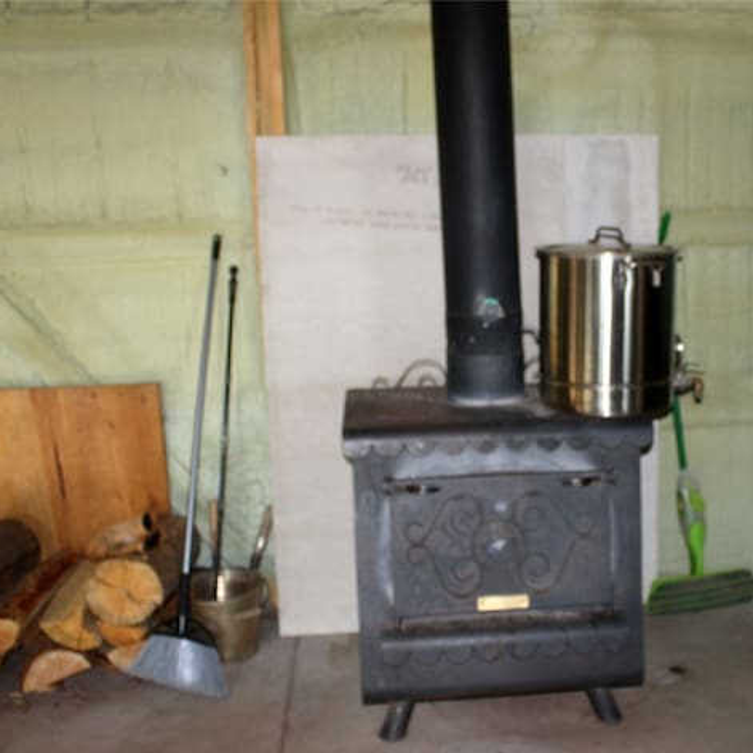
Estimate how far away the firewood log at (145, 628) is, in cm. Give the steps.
Edge pixels: (174, 592), (113, 667)
Actual size ≈ 25.9 cm
Size in pixels = √((174 - 113)² + (667 - 592)²) = 97 px
Focal length ≈ 980 px
Distance from the camera = focal length × actual size / size in pixels = 980 × 25.9 / 97 = 261.7 cm
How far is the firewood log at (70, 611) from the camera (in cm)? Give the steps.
Edge pixels: (82, 560), (87, 652)
Actual size ≈ 24.3 cm
Size in pixels = √((87 - 82)² + (652 - 560)²) = 92 px
Distance from the camera = focal length × actual size / size in pixels = 980 × 24.3 / 92 = 258.8 cm
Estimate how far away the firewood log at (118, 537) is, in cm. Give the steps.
Edge pixels: (86, 556), (158, 525)
Actual size ≈ 22.4 cm
Size in pixels = √((158 - 86)² + (556 - 525)²) = 78 px
Distance from the camera = focal length × actual size / size in pixels = 980 × 22.4 / 78 = 281.4 cm
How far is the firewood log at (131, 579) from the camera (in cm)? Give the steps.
Edge pixels: (138, 516), (138, 625)
Actual size ≈ 28.8 cm
Size in pixels = 625 - 516 = 109 px
Distance from the camera = focal length × actual size / size in pixels = 980 × 28.8 / 109 = 258.9 cm
